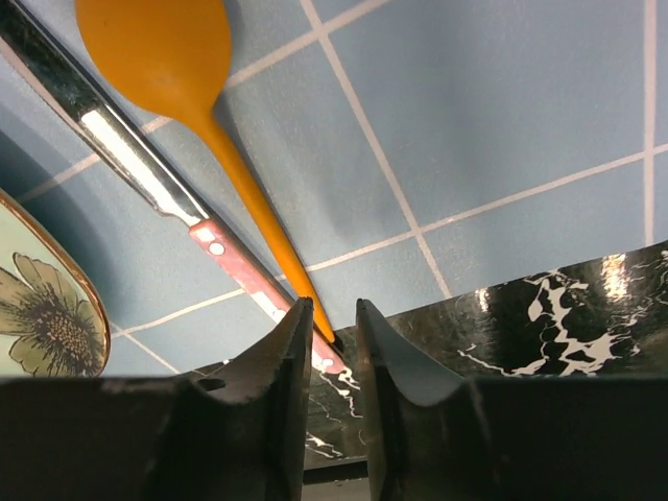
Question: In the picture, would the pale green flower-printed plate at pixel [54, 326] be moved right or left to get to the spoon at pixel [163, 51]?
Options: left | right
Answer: right

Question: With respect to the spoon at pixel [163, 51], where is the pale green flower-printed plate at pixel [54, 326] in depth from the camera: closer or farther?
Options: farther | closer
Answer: farther

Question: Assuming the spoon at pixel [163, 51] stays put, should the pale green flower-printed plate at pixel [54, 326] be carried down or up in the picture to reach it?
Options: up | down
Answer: up

